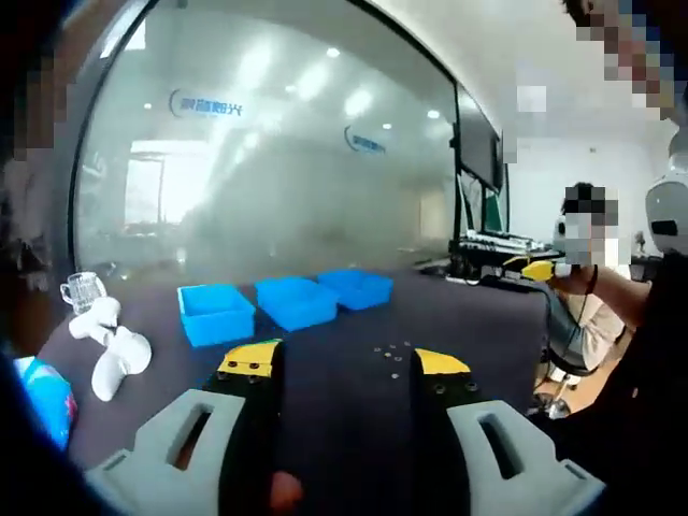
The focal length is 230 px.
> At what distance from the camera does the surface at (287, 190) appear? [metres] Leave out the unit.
0.694
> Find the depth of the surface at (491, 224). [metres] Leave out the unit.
1.319
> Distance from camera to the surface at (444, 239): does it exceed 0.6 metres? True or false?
true
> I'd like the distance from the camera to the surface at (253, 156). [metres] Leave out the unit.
0.598
